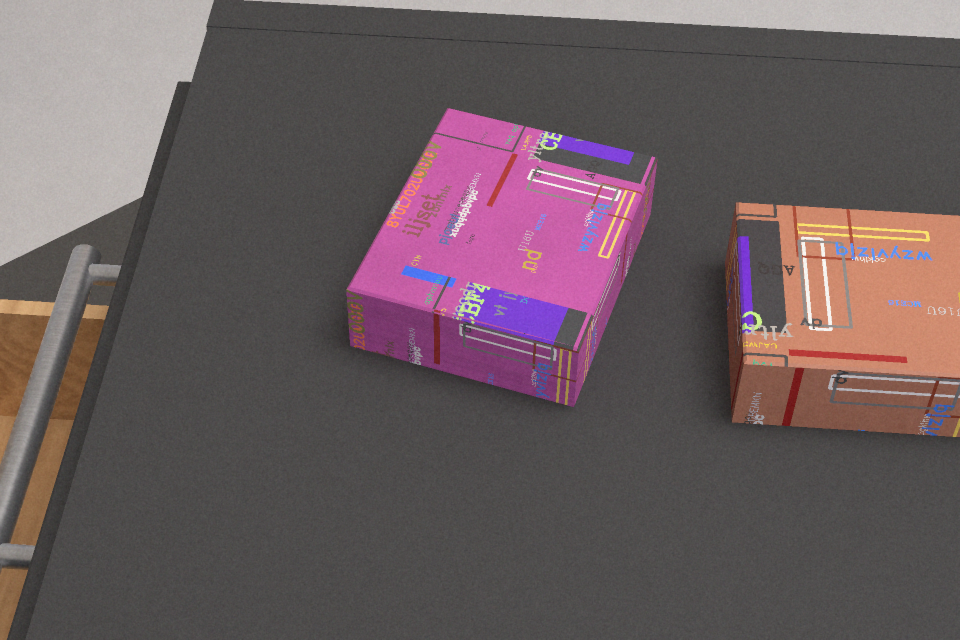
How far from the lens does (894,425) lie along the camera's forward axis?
0.47 metres

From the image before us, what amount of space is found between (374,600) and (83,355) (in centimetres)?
32.4

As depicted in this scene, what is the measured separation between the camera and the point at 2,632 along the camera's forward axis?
0.67 metres

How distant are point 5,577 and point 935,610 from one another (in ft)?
1.37

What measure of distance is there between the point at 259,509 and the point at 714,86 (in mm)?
237

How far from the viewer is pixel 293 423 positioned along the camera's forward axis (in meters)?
0.47

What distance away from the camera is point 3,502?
522 millimetres

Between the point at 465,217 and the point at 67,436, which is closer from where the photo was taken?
the point at 465,217

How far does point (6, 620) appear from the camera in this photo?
676 mm

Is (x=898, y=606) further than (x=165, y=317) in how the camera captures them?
No

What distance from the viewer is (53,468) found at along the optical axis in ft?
2.39

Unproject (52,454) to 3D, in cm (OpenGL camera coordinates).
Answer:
(-19.5, -6.1, -73.5)

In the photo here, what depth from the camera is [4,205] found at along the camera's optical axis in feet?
6.70

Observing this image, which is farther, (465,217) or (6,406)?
(6,406)

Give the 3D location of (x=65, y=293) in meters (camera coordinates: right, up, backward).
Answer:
(-0.151, 0.010, -0.584)

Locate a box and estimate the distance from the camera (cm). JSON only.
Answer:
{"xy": [503, 256], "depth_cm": 48.1}

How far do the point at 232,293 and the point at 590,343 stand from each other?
0.379ft

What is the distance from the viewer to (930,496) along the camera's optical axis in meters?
0.46
